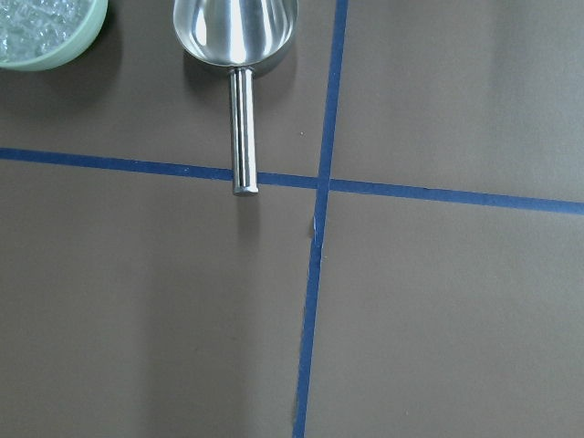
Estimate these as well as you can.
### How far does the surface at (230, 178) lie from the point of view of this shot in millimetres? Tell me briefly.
Close to 362 millimeters.

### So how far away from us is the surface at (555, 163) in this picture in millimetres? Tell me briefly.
Close to 359 millimeters.

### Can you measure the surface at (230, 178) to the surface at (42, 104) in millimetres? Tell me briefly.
Best guess: 176 millimeters.

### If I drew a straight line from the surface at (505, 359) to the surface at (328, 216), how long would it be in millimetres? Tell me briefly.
About 192 millimeters apart.

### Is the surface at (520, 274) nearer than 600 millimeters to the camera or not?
yes

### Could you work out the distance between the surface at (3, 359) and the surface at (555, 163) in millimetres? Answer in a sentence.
It's about 501 millimeters.

